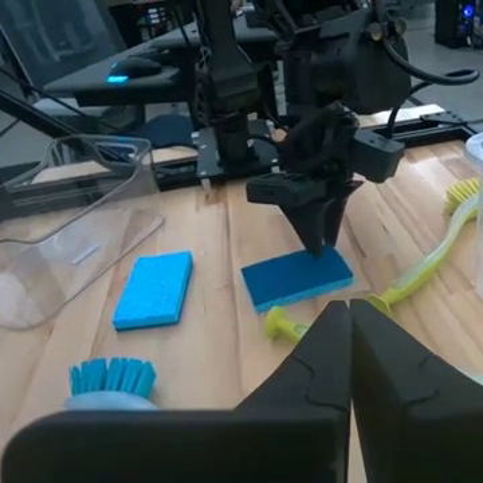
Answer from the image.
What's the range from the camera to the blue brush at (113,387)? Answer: About 33.2 cm from the camera.
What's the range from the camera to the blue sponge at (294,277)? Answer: About 44.8 cm from the camera.
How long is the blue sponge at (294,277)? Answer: My estimate is 10.3 cm.
